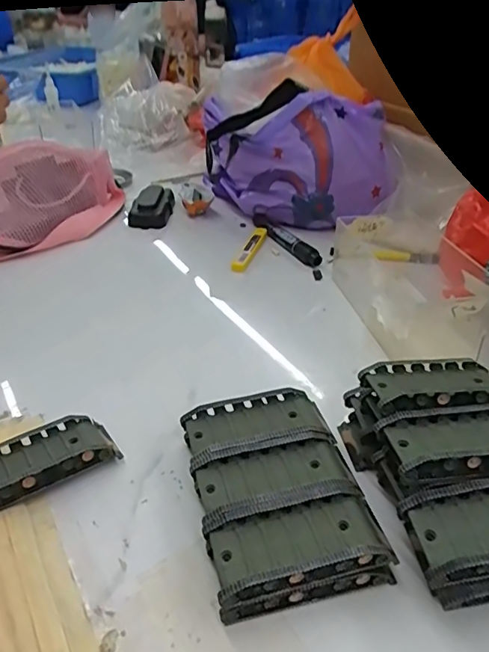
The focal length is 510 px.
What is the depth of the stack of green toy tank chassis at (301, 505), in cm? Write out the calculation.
Edges: (262, 392), (313, 600)
Real size ~ 13.2 cm
Apparent size = sqrt((313 - 262)**2 + (600 - 392)**2) = 214 px
Distance = focal length * real size / apparent size = 510 * 13.2 / 214 = 31.5 cm
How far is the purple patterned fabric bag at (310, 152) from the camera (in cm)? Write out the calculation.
Edges: (206, 167), (396, 168)
Real size ~ 24.4 cm
Apparent size = sqrt((396 - 206)**2 + (168 - 167)**2) = 190 px
Distance = focal length * real size / apparent size = 510 * 24.4 / 190 = 65.5 cm
